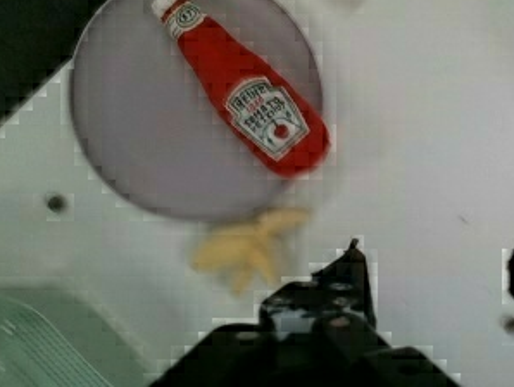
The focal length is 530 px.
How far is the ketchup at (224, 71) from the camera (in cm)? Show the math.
Physical size ~ 20.9 cm
Endpoints: (154, 1), (316, 164)
Size in pixels = sqrt((316 - 154)**2 + (164 - 1)**2) = 230 px
Distance = focal length * physical size / size in pixels = 530 * 20.9 / 230 = 48.2 cm
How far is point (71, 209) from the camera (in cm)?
52.6
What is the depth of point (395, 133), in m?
0.533
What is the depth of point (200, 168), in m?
0.524
